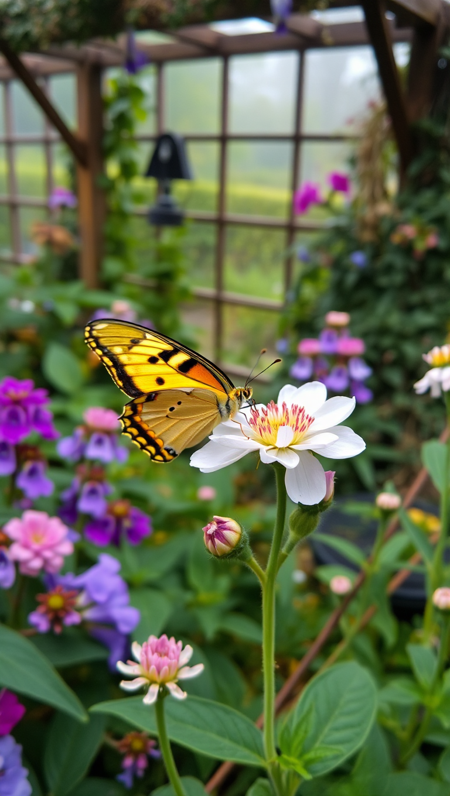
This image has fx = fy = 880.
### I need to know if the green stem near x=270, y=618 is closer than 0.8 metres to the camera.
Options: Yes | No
Yes

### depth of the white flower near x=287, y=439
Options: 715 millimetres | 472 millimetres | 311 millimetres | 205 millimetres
311 millimetres

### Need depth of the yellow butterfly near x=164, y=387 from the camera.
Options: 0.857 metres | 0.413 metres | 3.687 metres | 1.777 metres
0.413 metres

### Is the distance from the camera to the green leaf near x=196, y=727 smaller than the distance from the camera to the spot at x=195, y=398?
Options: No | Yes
Yes

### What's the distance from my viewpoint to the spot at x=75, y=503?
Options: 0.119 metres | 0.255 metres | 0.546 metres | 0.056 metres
0.546 metres

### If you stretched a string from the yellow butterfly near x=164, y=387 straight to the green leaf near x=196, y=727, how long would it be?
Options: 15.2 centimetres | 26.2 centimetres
15.2 centimetres

